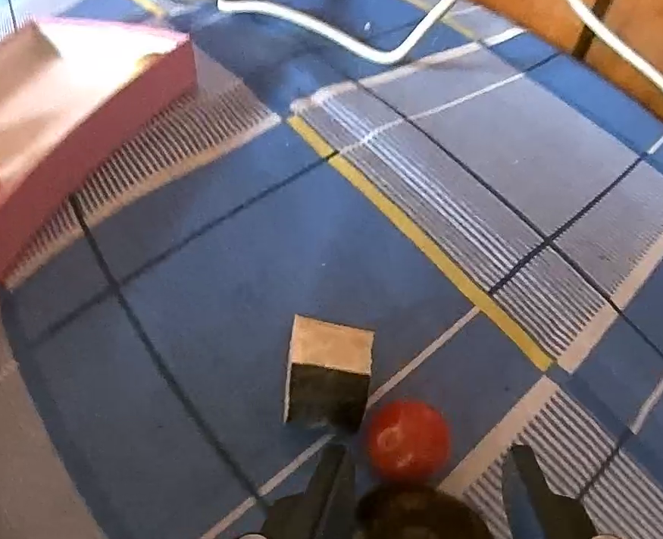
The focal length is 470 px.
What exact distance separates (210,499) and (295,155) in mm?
147

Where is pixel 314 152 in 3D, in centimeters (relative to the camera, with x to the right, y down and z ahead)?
(-0.9, -5.4, 21.1)

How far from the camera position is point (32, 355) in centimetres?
15.2

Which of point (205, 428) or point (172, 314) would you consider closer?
point (205, 428)

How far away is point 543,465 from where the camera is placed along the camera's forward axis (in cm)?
13.7

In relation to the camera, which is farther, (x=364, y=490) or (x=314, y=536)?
(x=364, y=490)

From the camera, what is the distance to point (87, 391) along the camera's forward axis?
14.6cm

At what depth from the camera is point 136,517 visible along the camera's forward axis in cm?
12.4

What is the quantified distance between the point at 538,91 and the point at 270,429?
24.7cm

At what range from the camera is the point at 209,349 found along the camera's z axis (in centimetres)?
15.8

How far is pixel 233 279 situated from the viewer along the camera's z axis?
0.569 ft

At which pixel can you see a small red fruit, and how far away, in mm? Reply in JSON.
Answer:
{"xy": [408, 439], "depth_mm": 123}

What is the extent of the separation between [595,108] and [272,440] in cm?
26.6

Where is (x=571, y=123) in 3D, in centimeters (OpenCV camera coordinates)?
(13.6, -9.1, 24.0)

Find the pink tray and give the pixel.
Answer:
(20, 213)

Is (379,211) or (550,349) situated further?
(379,211)

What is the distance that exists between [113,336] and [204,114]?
0.122 metres

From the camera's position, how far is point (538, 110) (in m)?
0.245

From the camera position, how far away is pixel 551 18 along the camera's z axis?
0.299 meters
